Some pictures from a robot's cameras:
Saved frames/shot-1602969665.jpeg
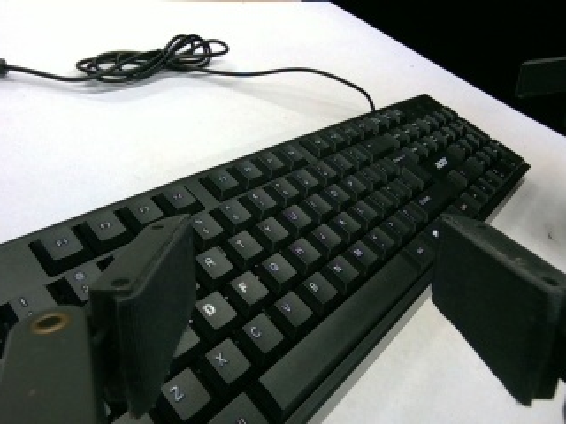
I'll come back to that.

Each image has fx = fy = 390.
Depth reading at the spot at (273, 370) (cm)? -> 14.8 centimetres, roughly.
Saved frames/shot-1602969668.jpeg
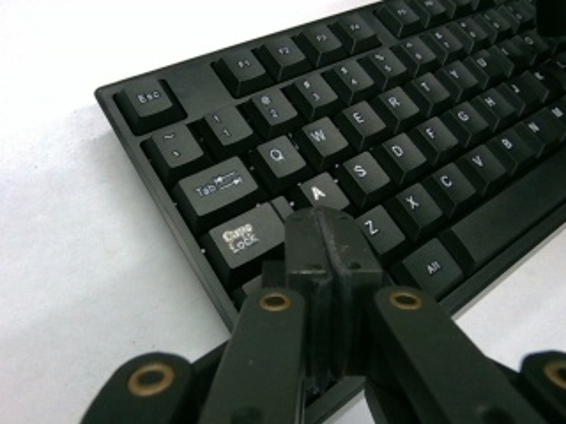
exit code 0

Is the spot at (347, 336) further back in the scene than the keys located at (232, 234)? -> No
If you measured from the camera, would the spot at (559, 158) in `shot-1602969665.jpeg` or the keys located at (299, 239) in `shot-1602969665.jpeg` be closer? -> The keys located at (299, 239) in `shot-1602969665.jpeg`, I think.
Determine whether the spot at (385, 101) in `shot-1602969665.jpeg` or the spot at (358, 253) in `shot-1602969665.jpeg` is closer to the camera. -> The spot at (358, 253) in `shot-1602969665.jpeg` is nearer the lens.
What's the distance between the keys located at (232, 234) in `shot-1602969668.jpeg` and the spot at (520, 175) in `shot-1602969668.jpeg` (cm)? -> Somewhere around 12.0 centimetres.
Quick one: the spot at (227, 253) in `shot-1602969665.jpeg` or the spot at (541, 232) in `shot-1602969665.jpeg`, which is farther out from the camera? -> the spot at (541, 232) in `shot-1602969665.jpeg`
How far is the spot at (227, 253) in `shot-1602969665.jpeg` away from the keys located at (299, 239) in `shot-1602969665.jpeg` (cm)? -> roughly 3.9 centimetres
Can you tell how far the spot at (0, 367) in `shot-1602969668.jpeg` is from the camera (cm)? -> 10.6 centimetres or so.
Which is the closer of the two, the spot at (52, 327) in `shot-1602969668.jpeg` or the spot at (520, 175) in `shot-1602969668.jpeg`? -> The spot at (52, 327) in `shot-1602969668.jpeg` sits closer.
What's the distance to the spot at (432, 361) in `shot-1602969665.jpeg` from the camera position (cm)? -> The spot at (432, 361) in `shot-1602969665.jpeg` sits about 19.5 centimetres away.
